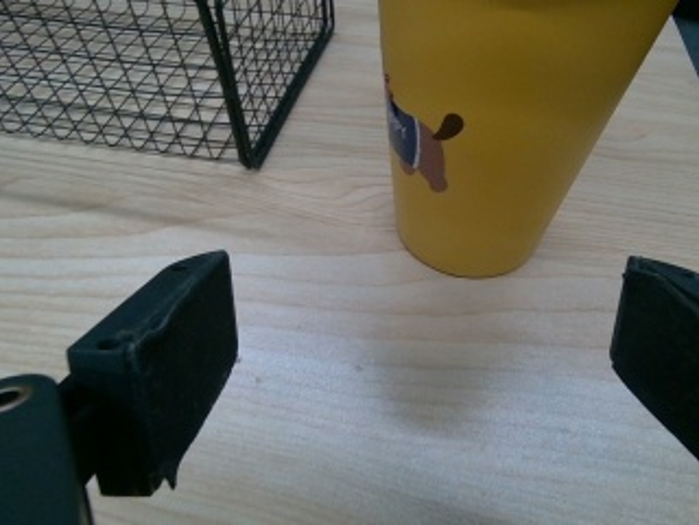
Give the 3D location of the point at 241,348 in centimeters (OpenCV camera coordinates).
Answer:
(-3.6, 2.9, 16.4)

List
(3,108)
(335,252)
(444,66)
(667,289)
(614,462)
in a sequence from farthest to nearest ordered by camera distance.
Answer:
(3,108) > (335,252) > (614,462) > (444,66) > (667,289)

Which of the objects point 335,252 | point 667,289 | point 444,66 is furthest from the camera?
point 335,252

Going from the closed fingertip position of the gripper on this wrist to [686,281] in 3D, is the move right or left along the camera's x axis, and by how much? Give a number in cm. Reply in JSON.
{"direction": "right", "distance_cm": 3.9}

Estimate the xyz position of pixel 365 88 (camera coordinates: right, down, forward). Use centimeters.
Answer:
(0.9, -9.6, 26.1)

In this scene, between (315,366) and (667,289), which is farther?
(315,366)

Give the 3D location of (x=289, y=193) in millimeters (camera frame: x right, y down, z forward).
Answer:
(-26, -30, 210)

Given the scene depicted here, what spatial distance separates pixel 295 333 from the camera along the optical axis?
0.166 m

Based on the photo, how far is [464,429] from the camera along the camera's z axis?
5.62 inches

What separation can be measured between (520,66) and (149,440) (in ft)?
0.334

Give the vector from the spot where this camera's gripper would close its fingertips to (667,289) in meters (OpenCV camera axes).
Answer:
(0.036, -0.004, -0.037)

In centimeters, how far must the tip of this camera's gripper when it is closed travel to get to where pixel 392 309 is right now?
6.0

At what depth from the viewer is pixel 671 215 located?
19.4cm

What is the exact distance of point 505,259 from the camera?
0.169 meters

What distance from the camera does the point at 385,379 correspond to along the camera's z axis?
6.06 inches

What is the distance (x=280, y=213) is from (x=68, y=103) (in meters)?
0.144

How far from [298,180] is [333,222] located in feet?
0.101

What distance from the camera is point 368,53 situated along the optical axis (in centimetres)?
28.5

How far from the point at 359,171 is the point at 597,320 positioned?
0.118 meters

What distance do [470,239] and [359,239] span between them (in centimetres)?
5.0

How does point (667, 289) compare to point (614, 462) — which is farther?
point (614, 462)

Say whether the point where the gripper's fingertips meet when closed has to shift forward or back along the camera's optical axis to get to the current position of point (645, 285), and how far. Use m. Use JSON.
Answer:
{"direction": "back", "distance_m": 0.032}

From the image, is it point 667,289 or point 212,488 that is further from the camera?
point 212,488

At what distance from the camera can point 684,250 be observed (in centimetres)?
18.2

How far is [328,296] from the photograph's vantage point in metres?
0.175

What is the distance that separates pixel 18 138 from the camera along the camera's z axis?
241 mm

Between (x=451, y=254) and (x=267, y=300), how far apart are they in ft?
0.225
